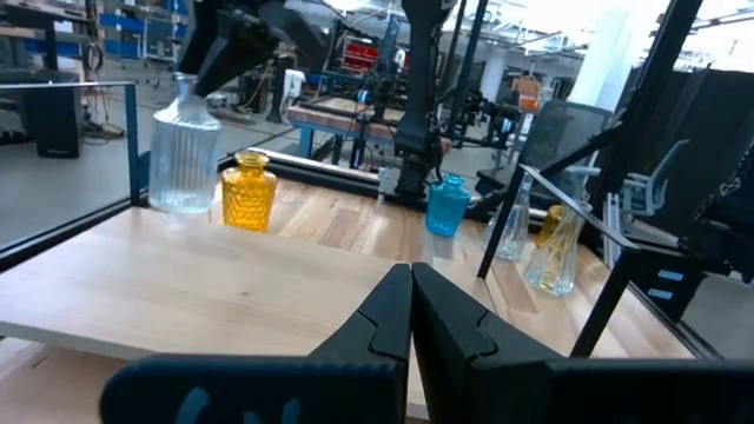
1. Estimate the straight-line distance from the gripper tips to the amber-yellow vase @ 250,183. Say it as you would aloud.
Forty-four centimetres
